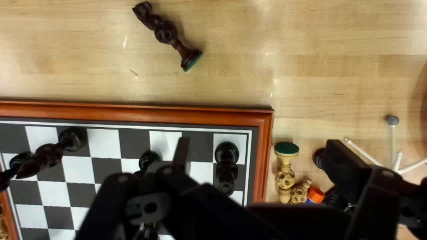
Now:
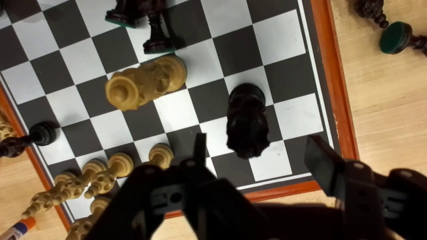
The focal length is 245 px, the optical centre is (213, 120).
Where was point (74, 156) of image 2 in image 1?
out of view
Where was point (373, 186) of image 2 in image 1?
on the gripper
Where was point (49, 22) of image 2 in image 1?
[70, 190]
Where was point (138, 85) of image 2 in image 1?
out of view
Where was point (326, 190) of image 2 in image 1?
on the gripper
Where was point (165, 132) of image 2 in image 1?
out of view
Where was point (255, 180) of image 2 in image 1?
out of view
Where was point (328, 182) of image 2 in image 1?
on the gripper
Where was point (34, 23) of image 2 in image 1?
[57, 186]
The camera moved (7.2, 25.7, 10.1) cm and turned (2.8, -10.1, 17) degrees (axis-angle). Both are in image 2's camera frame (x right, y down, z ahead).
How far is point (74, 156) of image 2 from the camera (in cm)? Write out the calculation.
Match in image 1: out of view, so can't triangulate
Depth by eye ≈ 29.3 cm
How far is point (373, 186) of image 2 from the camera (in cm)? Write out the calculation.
Match in image 1: it moves with the camera, so can't triangulate
Depth by eye ≈ 9.8 cm
